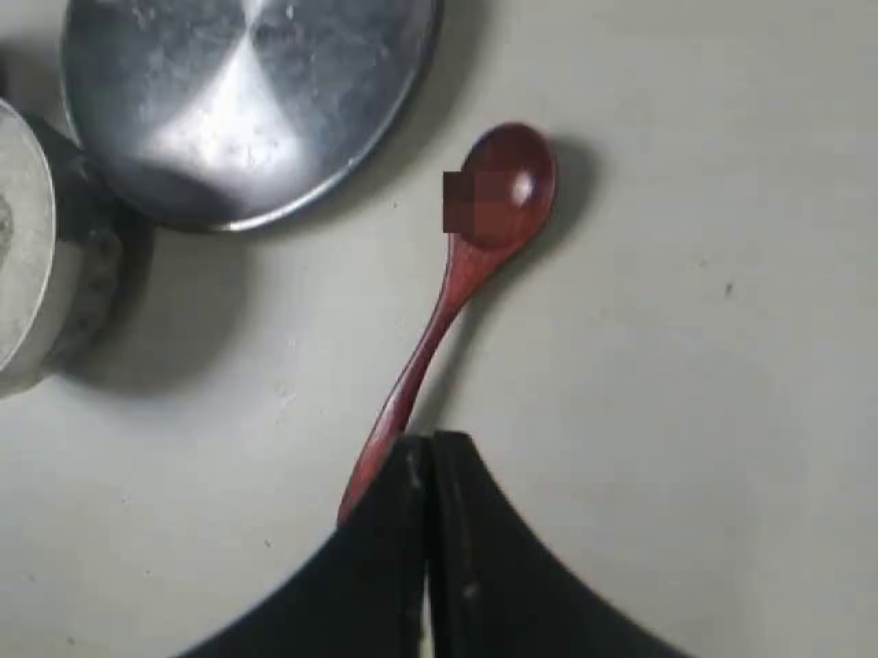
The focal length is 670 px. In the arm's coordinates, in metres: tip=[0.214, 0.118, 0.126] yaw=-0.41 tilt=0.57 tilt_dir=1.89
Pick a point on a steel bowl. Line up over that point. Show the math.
Steel bowl: at (221, 113)
Going straight down, the gripper lands at: (574, 413)
Offset right in the picture ≈ -0.163 m
Offset up in the picture ≈ 0.127 m
Picture right, in the arm's axes = (cos(yaw), sin(yaw)) = (cos(-0.41), sin(-0.41)) = (0.917, -0.399)
Picture up, in the arm's axes = (-sin(yaw), cos(yaw)) = (0.399, 0.917)
Move = offset right * picture right + offset up * picture up = -0.163 * (0.917, -0.399) + 0.127 * (0.399, 0.917) = (-0.099, 0.181) m
Goal = tip + move = (0.214, 0.118) + (-0.099, 0.181) = (0.115, 0.299) m
Length of the move = sqrt((-0.099)^2 + 0.181^2) = 0.206 m
Already lined up (within 0.02 m)? 0.206 >= 0.02, so no
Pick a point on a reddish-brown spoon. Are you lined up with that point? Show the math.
Reddish-brown spoon: at (498, 199)
Going straight down, the gripper lands at: (574, 413)
Offset right in the picture ≈ -0.026 m
Offset up in the picture ≈ 0.077 m
Picture right, in the arm's axes = (cos(yaw), sin(yaw)) = (cos(-0.41), sin(-0.41)) = (0.917, -0.399)
Picture up, in the arm's axes = (-sin(yaw), cos(yaw)) = (0.399, 0.917)
Move = offset right * picture right + offset up * picture up = -0.026 * (0.917, -0.399) + 0.077 * (0.399, 0.917) = (0.007, 0.081) m
Goal = tip + move = (0.214, 0.118) + (0.007, 0.081) = (0.221, 0.199) m
Length of the move = sqrt(0.007^2 + 0.081^2) = 0.081 m
Lined up (within 0.02 m)? 0.081 >= 0.02, so no
